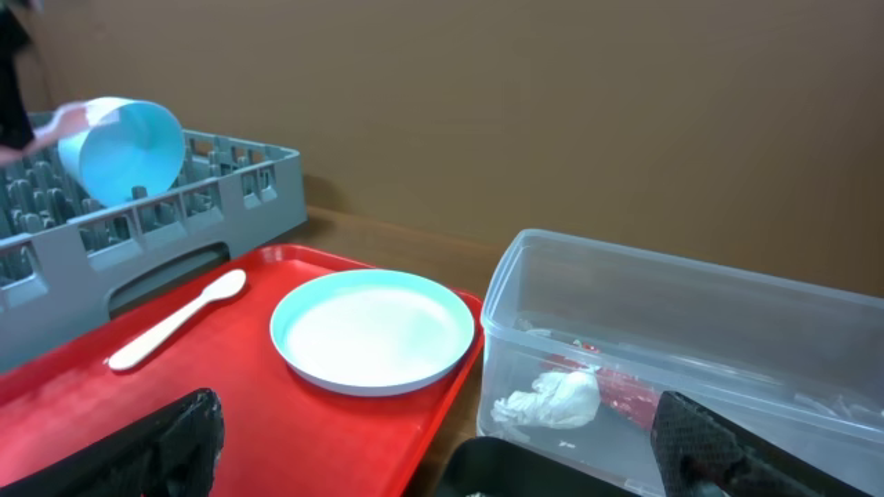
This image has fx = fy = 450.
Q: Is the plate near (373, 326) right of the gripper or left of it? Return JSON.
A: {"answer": "left"}
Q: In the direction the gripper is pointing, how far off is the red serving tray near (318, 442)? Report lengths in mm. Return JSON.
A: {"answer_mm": 150}
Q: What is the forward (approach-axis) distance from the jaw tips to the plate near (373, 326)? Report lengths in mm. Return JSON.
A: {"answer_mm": 286}
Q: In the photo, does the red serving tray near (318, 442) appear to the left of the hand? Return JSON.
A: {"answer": true}
